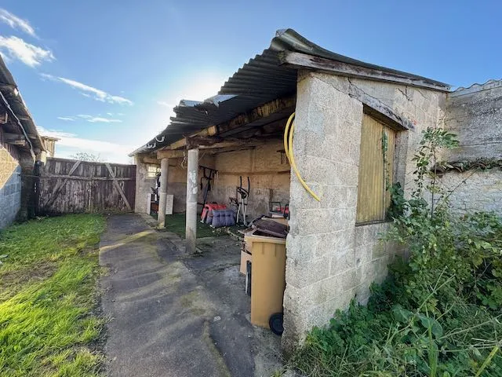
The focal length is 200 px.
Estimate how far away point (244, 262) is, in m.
3.357
